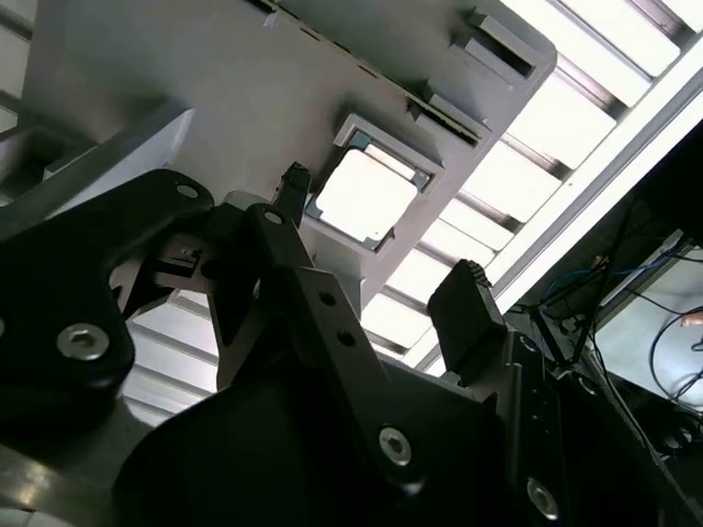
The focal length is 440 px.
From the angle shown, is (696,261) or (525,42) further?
(696,261)

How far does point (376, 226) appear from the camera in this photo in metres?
0.24

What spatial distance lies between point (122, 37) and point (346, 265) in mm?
163

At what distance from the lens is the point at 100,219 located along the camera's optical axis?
8.4 centimetres

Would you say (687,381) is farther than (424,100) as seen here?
Yes

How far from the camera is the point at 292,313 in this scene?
0.278 ft

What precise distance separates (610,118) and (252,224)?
0.21 metres

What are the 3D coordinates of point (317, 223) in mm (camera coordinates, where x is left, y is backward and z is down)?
(17, -240, -21)

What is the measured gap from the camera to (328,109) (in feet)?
0.71

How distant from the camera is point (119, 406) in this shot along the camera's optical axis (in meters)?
0.06

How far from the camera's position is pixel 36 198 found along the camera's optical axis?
122 millimetres

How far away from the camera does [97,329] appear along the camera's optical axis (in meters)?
0.06

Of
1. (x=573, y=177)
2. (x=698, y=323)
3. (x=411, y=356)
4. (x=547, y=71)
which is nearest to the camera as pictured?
(x=547, y=71)

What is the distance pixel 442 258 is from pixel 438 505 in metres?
0.22

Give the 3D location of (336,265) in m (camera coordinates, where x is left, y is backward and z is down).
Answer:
(0.008, -0.267, 0.002)

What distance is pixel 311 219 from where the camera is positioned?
0.24m

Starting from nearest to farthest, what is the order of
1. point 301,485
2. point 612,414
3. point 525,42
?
1. point 301,485
2. point 612,414
3. point 525,42

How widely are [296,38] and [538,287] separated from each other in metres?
1.28

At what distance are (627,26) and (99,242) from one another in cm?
23.9

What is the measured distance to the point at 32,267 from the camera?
6.8 cm

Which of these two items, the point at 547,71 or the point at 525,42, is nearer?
the point at 525,42

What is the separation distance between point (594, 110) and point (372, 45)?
12.0 centimetres

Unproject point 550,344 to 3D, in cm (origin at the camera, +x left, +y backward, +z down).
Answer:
(-50.6, -109.1, 20.9)
